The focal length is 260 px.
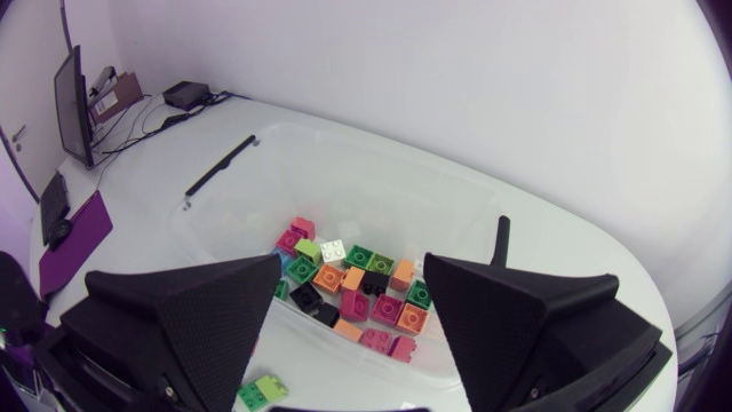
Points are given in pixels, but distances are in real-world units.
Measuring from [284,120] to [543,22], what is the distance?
63.4cm

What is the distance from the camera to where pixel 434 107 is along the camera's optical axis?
49.0cm

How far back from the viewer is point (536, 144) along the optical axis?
0.410 metres

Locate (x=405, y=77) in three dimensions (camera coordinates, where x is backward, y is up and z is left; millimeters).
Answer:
(-481, 233, -100)

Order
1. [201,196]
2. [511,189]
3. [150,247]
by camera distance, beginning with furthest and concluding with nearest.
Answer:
[511,189]
[150,247]
[201,196]

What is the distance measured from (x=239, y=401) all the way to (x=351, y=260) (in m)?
0.252

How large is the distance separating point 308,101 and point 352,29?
0.249 meters

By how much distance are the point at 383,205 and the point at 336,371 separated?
211mm

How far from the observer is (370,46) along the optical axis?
47.2 cm

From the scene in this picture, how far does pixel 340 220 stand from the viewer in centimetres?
35.0

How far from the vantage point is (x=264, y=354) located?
270mm

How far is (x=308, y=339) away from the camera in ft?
0.948

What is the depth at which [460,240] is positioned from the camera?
0.270 m

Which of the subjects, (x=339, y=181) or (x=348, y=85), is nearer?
(x=339, y=181)

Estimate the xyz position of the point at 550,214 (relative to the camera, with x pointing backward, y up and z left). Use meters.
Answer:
(-0.422, -0.044, -0.399)

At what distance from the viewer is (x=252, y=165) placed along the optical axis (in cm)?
28.5

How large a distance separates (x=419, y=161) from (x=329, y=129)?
0.406m

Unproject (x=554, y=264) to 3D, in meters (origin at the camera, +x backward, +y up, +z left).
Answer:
(-0.344, -0.125, -0.346)

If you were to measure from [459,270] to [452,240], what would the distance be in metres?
0.219

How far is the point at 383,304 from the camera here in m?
0.297

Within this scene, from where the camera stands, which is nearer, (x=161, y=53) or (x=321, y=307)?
(x=321, y=307)

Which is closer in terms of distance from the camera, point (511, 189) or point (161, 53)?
point (511, 189)

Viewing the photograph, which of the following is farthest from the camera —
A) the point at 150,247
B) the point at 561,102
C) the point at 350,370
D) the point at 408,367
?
the point at 150,247
